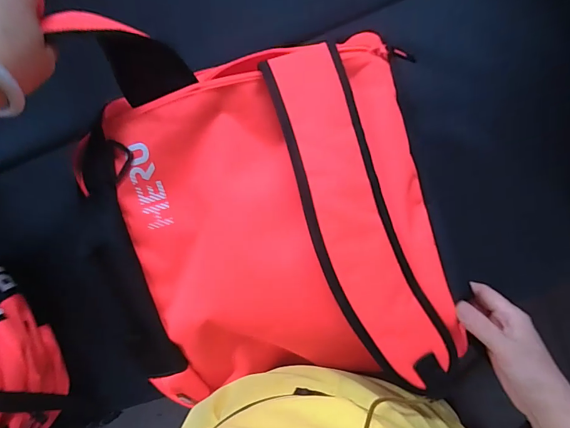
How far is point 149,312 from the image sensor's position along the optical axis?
17.60 inches

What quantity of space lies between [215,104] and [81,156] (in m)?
0.190

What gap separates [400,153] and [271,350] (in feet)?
0.892

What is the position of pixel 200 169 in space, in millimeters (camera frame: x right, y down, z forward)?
(-96, -50, 417)

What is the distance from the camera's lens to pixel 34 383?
0.467 metres

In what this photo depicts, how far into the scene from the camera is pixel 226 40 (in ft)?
1.933

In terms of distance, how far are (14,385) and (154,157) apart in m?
0.349

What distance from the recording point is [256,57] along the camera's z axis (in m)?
0.417

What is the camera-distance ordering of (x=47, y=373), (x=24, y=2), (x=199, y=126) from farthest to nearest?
(x=47, y=373) → (x=199, y=126) → (x=24, y=2)

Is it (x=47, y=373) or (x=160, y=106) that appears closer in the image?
(x=160, y=106)

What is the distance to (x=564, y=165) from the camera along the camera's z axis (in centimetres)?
52.9

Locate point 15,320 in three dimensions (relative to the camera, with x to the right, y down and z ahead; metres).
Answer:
(-0.367, 0.145, 0.472)

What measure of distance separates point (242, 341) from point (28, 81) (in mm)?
342

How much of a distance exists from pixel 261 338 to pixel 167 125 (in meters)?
0.267

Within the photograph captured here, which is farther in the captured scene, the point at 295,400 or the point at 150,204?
the point at 150,204

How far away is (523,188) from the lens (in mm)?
589

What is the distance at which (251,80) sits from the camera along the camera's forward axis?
1.303 ft

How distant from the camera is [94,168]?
44.4cm

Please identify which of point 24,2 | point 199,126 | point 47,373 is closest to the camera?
point 24,2

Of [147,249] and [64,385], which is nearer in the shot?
[147,249]

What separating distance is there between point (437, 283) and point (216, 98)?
29.6cm

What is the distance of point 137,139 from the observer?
0.417m

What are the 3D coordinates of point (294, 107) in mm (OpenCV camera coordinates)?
(8, -102, 368)
